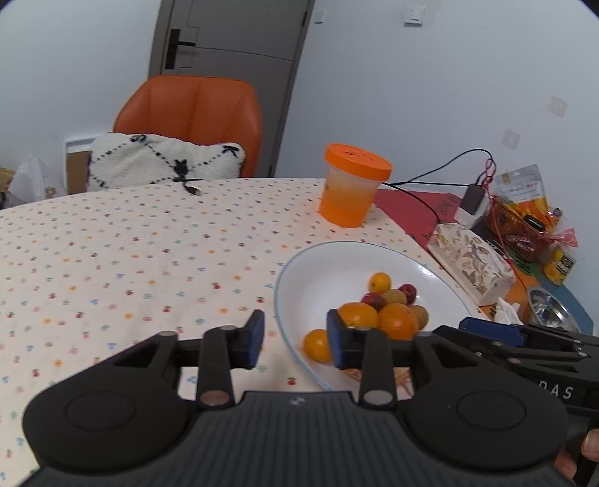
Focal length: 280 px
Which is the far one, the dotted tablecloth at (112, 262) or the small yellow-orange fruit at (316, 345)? dotted tablecloth
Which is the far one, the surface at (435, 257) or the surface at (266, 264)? surface at (435, 257)
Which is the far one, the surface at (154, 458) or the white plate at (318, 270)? white plate at (318, 270)
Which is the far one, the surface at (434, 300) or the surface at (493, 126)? surface at (493, 126)
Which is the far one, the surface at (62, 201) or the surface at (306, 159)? surface at (306, 159)
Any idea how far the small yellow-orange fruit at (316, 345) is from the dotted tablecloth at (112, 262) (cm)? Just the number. 22.7
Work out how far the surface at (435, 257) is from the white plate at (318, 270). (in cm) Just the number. 23.6
